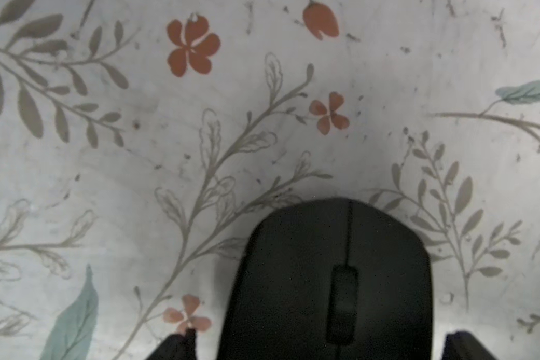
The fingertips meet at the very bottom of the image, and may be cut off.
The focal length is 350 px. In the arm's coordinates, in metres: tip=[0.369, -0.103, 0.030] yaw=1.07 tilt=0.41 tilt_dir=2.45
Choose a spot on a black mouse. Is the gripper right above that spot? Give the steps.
Black mouse: pixel (324, 327)
Going straight down, the gripper lands at: (315, 349)
Gap right in the image: about 0.002 m
Gap up in the image: about 0.010 m
Image right, in the arm's axes = (cos(yaw), sin(yaw)) = (cos(1.07), sin(1.07)) = (0.480, 0.877)
Image up, in the arm's axes = (-sin(yaw), cos(yaw)) = (-0.877, 0.480)
Move = gap right * image right + gap up * image up = 0.002 * (0.480, 0.877) + 0.010 * (-0.877, 0.480) = (-0.008, 0.007) m
Target = tip + move = (0.369, -0.103) + (-0.008, 0.007) = (0.361, -0.096) m
Distance to move = sqrt((-0.008)^2 + 0.007^2) = 0.011 m
Lined up (within 0.02 m)? 0.011 < 0.02, so yes
